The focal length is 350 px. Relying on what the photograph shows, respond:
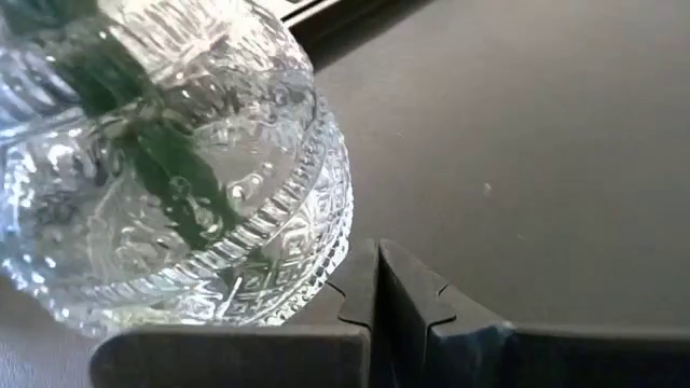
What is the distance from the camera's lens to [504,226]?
0.352 ft

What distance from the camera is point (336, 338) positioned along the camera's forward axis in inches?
1.38

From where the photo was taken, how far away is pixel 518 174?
118 millimetres

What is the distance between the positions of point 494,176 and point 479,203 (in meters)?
0.013

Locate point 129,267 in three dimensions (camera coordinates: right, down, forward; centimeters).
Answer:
(-5.5, 1.8, 8.8)

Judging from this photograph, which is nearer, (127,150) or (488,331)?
(488,331)

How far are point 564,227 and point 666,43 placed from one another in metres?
0.107

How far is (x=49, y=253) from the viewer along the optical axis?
0.087 meters

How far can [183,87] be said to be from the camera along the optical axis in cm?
8.0

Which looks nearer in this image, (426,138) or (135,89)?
(135,89)

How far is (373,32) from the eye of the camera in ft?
0.617

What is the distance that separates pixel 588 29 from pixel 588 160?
0.082 meters

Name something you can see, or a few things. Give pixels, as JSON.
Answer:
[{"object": "round cut-glass vase", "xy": [173, 184]}]

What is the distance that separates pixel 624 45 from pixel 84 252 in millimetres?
210

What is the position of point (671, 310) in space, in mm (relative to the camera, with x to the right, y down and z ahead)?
(80, 28, 86)

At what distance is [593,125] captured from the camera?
0.409ft

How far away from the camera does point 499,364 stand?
3.6cm

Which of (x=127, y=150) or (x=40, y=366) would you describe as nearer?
(x=127, y=150)
